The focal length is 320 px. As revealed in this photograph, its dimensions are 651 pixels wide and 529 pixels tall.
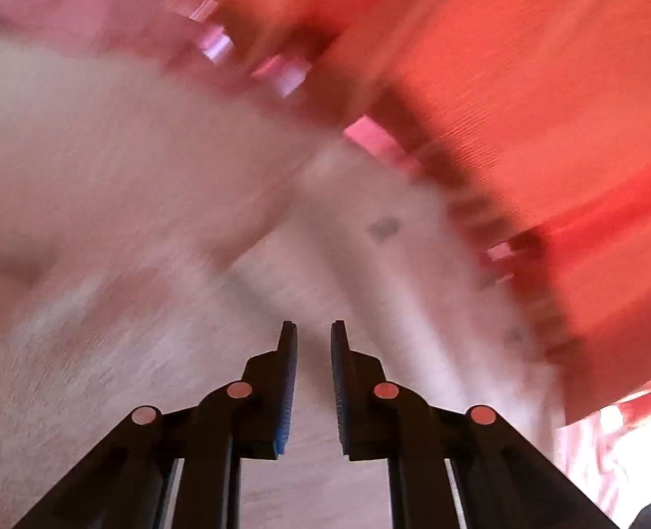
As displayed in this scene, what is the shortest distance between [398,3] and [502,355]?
347 millimetres

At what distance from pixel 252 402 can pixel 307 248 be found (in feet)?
0.421

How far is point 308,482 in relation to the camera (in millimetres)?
121

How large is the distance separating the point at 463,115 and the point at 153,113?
0.866ft

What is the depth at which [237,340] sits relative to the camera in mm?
137

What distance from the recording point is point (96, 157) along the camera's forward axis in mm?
133

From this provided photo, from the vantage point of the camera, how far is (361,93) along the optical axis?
10.56 inches

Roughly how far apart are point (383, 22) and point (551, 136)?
0.608 feet

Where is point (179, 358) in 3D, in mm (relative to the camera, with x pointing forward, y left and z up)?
(117, 60, -40)

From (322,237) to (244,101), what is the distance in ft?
0.459

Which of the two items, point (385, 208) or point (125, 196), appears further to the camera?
point (385, 208)

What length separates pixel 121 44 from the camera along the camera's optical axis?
0.176 metres

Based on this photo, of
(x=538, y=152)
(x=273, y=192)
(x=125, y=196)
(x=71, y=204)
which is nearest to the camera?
(x=71, y=204)

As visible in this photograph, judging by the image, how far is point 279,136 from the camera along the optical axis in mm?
238

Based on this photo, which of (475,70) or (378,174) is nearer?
(475,70)

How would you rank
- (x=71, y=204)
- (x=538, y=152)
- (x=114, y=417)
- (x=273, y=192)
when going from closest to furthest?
(x=114, y=417), (x=71, y=204), (x=273, y=192), (x=538, y=152)

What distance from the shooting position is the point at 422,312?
237 millimetres

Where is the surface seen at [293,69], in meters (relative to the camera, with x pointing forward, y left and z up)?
(0.278, 0.032, 0.201)

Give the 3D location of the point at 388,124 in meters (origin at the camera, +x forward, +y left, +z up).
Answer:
(0.306, -0.068, 0.148)

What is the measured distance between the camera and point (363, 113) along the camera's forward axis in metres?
0.302

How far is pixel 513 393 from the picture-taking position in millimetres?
273

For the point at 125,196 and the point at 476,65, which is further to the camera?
the point at 476,65

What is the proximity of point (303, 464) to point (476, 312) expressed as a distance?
0.240 m
